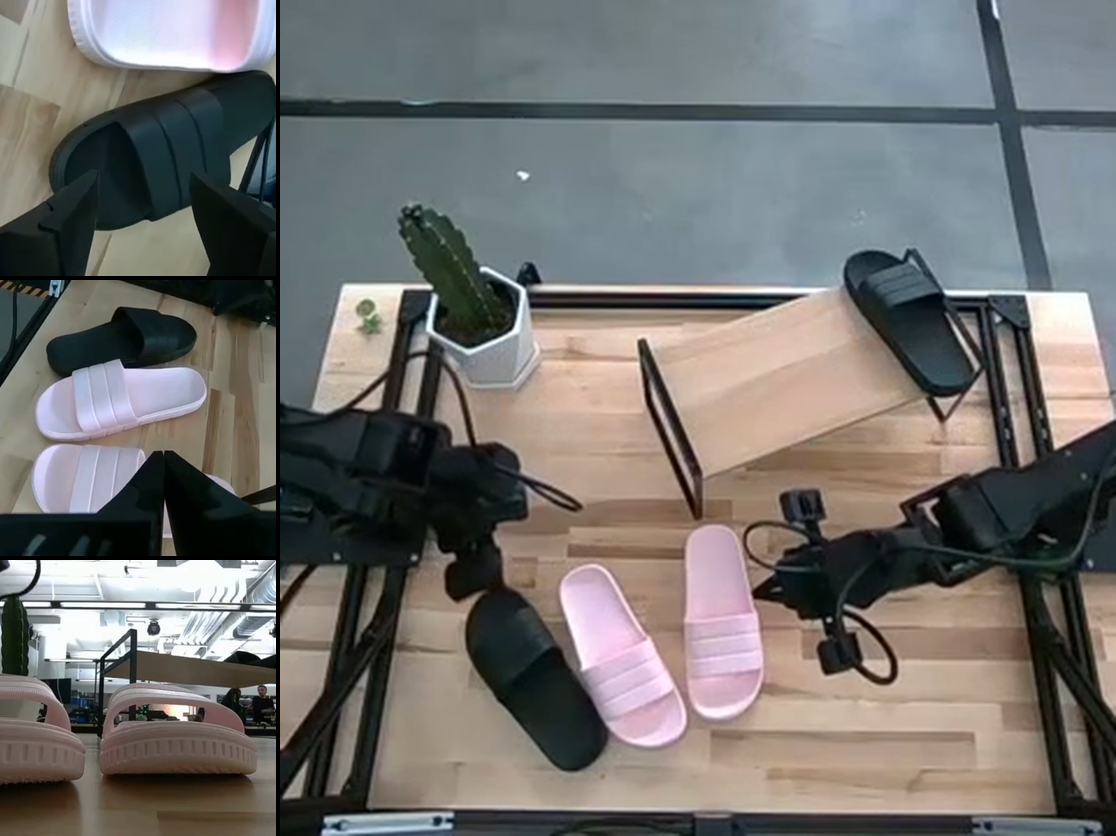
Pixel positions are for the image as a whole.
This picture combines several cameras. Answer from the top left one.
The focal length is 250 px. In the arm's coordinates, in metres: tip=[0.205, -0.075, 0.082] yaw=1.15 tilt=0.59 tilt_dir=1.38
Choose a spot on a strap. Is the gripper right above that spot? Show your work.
Strap: pixel (175, 149)
Where the gripper would land: (72, 143)
Gap right in the picture ≈ 0.077 m
Gap up in the picture ≈ -0.010 m
Picture right, in the arm's axes = (cos(yaw), sin(yaw)) = (cos(1.15), sin(1.15)) = (0.408, 0.913)
Picture up, in the arm's axes = (-sin(yaw), cos(yaw)) = (-0.913, 0.408)
Move = gap right × picture right + gap up × picture up = 0.077 × (0.408, 0.913) + (-0.010) × (-0.913, 0.408) = (0.041, 0.066) m
Target = tip + move = (0.205, -0.075) + (0.041, 0.066) = (0.246, -0.009) m
Distance to move = √(0.041² + 0.066²) = 0.078 m
Lined up (within 0.02 m)? 0.078 ≥ 0.02, so no
